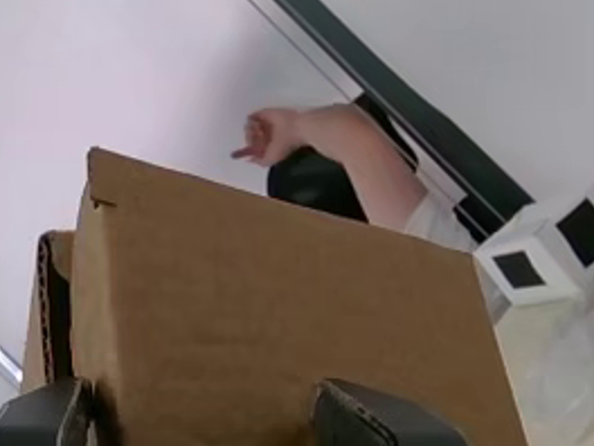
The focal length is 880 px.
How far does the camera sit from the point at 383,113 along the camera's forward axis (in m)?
1.267

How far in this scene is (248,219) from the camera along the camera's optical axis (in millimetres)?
123

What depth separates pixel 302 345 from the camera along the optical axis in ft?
0.381

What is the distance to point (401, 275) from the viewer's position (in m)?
0.137

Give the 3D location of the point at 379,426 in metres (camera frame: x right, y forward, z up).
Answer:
(0.008, 0.083, -0.019)

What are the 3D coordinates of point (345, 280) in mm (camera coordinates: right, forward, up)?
(7, 128, -8)

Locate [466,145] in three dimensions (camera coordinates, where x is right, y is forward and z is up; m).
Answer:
(0.219, 1.243, 0.097)

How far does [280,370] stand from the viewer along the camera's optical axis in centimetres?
11.1

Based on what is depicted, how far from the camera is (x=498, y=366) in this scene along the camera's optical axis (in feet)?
0.465

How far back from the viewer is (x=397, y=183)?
116.6 centimetres

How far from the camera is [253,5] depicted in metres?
1.288

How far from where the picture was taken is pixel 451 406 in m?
0.130

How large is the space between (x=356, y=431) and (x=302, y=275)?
3.9 cm

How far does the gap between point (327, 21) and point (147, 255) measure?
1.184 m
